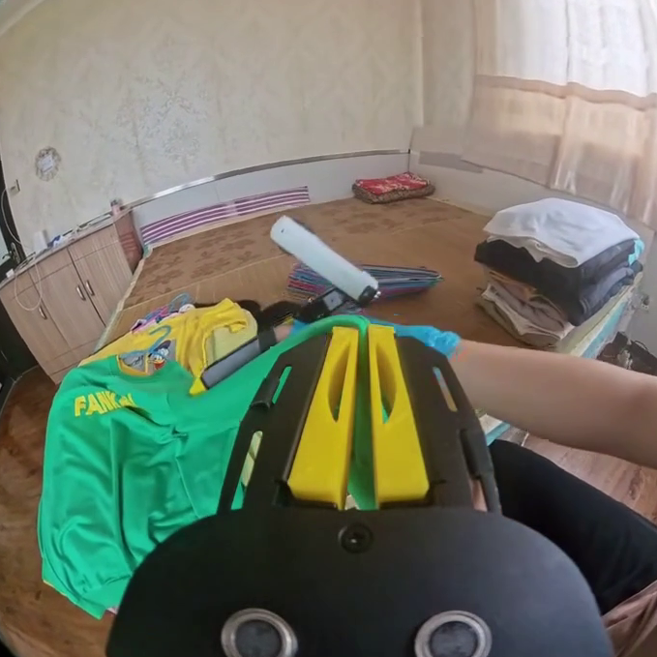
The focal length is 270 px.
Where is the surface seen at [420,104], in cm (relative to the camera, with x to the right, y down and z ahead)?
(71.0, -189.5, 173.5)

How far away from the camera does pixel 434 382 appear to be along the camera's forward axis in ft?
0.281

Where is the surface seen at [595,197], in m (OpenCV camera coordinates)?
(1.268, -0.640, 0.807)

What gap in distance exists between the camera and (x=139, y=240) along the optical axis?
1.591m

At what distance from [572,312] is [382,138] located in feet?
6.844

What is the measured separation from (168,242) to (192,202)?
12.19 inches

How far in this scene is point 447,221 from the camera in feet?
4.407

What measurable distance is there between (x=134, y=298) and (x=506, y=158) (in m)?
2.132

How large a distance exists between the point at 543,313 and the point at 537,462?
34.1 cm

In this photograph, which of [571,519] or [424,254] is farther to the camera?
[424,254]

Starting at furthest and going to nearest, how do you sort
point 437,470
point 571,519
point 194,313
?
point 194,313
point 571,519
point 437,470

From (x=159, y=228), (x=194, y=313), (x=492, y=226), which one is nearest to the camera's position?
(x=492, y=226)

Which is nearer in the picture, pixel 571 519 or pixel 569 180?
pixel 571 519

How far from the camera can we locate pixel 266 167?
1.699 meters

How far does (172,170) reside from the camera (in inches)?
58.31

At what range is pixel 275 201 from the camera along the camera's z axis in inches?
72.32

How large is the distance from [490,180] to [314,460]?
75.99 inches

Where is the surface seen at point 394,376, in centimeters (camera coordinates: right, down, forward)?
(2.2, 1.7, 9.0)

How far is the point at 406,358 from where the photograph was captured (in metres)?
0.097

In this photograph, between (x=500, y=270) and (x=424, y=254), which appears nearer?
(x=500, y=270)

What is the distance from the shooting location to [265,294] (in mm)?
893

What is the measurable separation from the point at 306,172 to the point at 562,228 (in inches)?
70.95

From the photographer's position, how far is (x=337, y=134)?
172.9 cm
